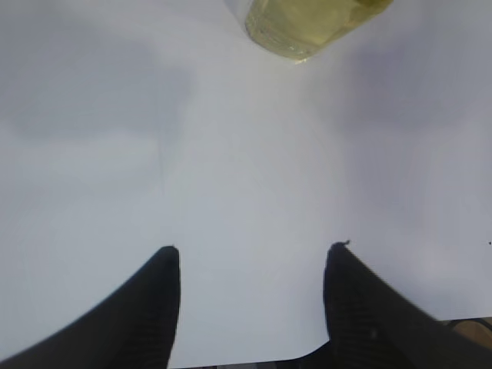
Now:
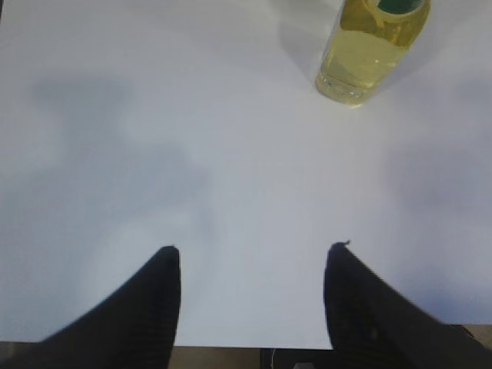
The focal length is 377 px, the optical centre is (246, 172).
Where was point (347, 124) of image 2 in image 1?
[286, 84]
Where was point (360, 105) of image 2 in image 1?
[304, 58]
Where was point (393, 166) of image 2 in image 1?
[340, 142]
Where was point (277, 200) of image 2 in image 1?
[193, 191]
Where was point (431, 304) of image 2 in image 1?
hidden
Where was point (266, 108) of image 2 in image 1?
[173, 59]
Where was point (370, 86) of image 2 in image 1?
[318, 44]
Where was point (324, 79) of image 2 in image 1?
[255, 23]
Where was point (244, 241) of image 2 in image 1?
[149, 246]
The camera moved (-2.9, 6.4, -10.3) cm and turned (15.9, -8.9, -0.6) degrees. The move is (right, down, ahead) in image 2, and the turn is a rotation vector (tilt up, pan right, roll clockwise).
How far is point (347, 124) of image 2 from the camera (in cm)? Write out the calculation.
Same point in image 1: (286, 84)
Lens distortion: small
Corrected for the turn = (286, 84) rotated by (-15.9, 8.9, 0.6) degrees = (346, 190)
Shift in y = 190 - 124 = 66 px
Pixels from centre = 190 - 172 = 18 px
Depth = (focal length * move down - pixels from centre * move ahead) / shift = (377 * 6.4 - 18 * (-10.3)) / 66 = (2412.8 - (-185.4)) / 66 = 2598.2 / 66 = 39.4 cm
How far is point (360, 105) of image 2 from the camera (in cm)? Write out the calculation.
Same point in image 1: (304, 58)
Lens distortion: small
Corrected for the turn = (304, 58) rotated by (-15.9, 8.9, 0.6) degrees = (363, 165)
Shift in y = 165 - 105 = 60 px
Pixels from centre = 165 - 172 = -7 px
Depth = (focal length * move down - pixels from centre * move ahead) / shift = (377 * 6.4 - (-7) * (-10.3)) / 60 = (2412.8 - 72.1) / 60 = 2340.7 / 60 = 39.0 cm
